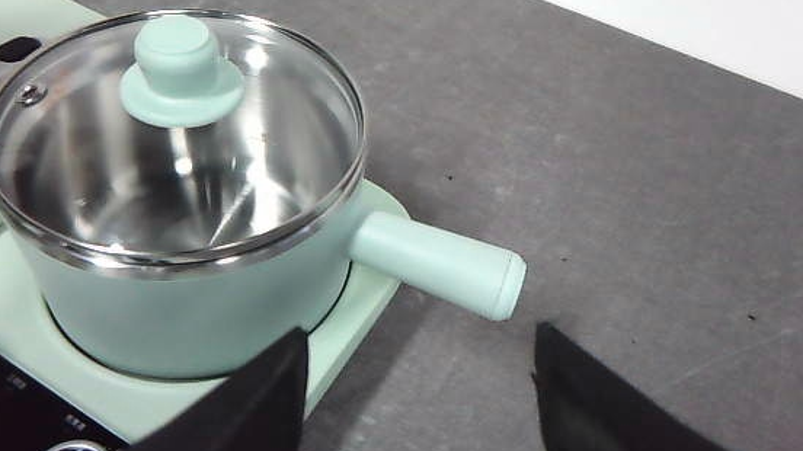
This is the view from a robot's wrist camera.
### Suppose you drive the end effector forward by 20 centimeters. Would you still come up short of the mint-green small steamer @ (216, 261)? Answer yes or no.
no

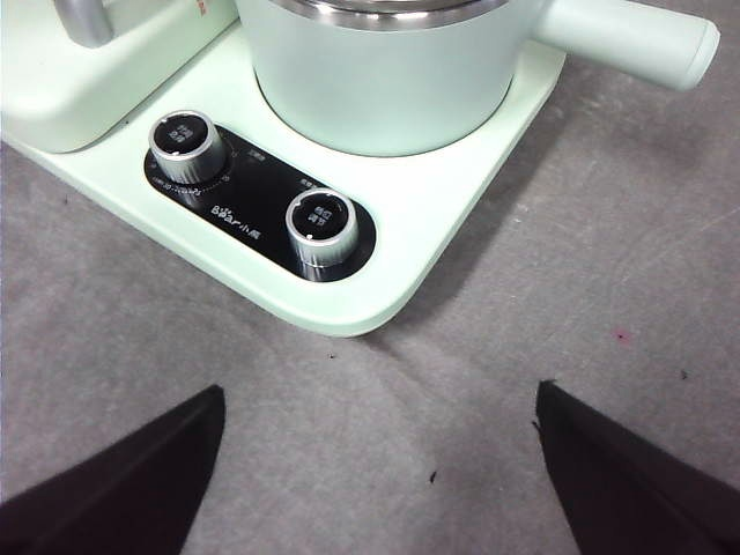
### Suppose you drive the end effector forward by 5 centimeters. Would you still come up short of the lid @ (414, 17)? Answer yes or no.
yes

